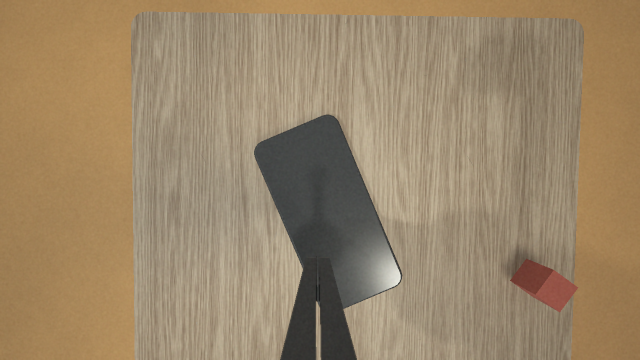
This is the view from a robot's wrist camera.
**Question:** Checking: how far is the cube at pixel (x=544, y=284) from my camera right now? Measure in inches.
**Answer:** 6.9 inches

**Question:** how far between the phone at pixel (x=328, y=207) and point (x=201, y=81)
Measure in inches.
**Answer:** 5.7 inches

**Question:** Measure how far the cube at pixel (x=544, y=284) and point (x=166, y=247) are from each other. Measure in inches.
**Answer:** 11.7 inches

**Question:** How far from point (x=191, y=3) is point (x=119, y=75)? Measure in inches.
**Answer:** 3.3 inches

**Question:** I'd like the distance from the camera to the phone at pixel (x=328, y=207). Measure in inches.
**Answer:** 7.3 inches

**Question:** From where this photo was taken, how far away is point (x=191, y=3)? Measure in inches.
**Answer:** 7.6 inches

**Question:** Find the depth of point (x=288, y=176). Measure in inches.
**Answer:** 7.3 inches

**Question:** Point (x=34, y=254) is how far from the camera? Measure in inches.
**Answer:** 7.7 inches

